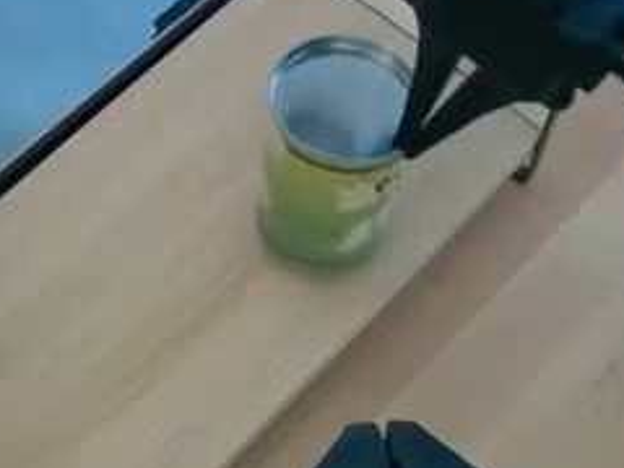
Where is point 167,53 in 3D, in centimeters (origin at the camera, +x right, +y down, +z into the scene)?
(-9.1, -11.2, 53.9)

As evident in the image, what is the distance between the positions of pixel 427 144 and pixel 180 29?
0.243m

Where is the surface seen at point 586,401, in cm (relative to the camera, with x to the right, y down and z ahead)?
(14.9, 9.2, 45.5)

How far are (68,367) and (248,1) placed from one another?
24.7 centimetres

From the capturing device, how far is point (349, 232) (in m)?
0.416

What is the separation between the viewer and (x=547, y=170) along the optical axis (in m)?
0.520

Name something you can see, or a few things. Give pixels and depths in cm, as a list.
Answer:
- shelf [139, 334]: 43.2 cm

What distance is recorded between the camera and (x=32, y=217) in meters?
0.464

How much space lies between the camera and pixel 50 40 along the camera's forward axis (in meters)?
1.645

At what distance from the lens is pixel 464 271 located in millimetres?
491

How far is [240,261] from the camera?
44.9 cm

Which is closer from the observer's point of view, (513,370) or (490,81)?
(490,81)

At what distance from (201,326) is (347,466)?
1.151 ft

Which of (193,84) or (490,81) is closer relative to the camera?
(490,81)

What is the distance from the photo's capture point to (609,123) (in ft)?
1.748

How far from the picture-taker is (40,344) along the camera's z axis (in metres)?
0.431

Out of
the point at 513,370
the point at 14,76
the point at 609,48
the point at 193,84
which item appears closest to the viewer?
the point at 609,48

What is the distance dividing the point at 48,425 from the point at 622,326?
31.6 cm
